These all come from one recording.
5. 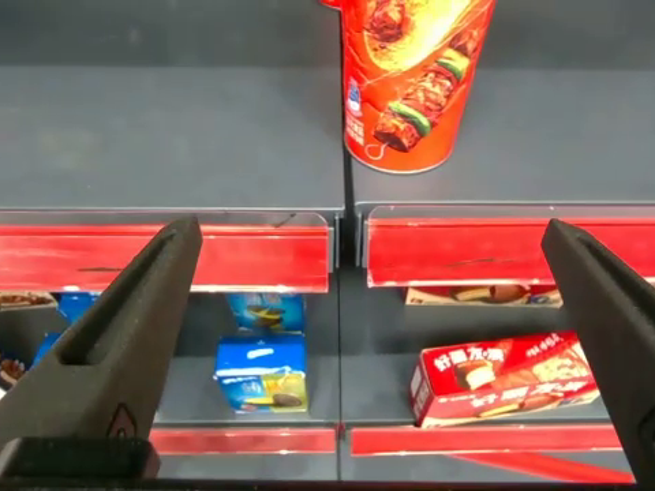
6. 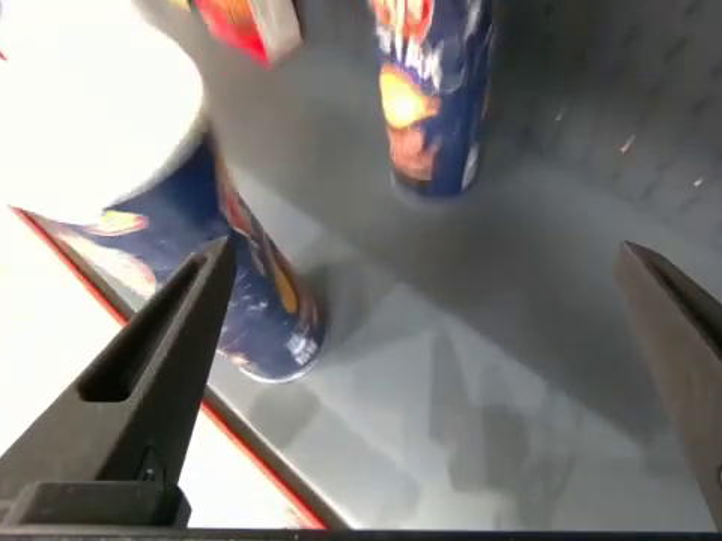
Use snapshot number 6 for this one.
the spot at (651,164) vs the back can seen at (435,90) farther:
The spot at (651,164)
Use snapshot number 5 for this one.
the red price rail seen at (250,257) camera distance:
25.8 centimeters
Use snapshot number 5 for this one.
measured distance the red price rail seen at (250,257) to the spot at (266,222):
2.2 centimeters
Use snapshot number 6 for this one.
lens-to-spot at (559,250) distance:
35.4 centimeters
